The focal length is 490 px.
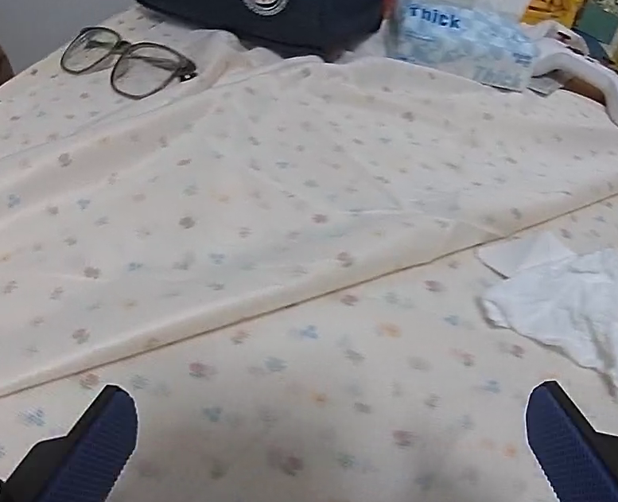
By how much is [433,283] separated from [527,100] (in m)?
0.280

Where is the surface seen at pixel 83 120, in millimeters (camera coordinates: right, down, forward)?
(-157, -90, 305)

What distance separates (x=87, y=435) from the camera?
86mm

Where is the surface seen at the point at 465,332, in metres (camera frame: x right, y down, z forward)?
(0.078, 0.040, 0.232)

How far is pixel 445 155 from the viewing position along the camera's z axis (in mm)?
337

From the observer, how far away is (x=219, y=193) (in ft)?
0.870

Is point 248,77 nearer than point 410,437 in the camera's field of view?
No

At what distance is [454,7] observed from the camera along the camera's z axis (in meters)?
0.408

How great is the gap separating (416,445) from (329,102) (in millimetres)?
256

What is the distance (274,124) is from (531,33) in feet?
1.321

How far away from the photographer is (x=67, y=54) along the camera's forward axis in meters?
0.366

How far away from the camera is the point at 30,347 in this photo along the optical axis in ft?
0.601

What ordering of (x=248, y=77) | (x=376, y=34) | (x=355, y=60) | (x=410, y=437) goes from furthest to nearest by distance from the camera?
(x=376, y=34), (x=355, y=60), (x=248, y=77), (x=410, y=437)

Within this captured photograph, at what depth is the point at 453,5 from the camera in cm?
40.8

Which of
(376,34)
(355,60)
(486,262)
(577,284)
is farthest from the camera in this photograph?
(376,34)

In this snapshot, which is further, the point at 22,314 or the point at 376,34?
the point at 376,34

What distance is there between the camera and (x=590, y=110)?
453 millimetres

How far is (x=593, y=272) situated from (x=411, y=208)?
0.111 meters

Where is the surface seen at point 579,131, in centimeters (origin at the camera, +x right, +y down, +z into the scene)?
(23.8, -10.6, 37.6)

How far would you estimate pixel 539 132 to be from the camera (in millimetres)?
372

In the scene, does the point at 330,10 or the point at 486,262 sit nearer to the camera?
the point at 486,262

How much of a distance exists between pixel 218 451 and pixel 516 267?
0.194 m

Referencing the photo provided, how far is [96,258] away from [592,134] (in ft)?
1.325
